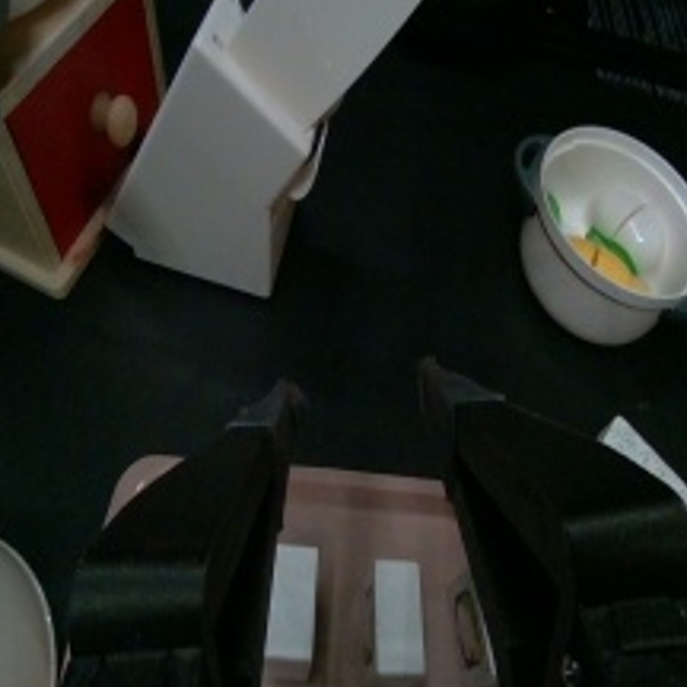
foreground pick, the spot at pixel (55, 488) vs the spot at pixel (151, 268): the spot at pixel (55, 488)
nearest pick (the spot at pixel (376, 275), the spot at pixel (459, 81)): the spot at pixel (376, 275)
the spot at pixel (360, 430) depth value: 30.2 centimeters
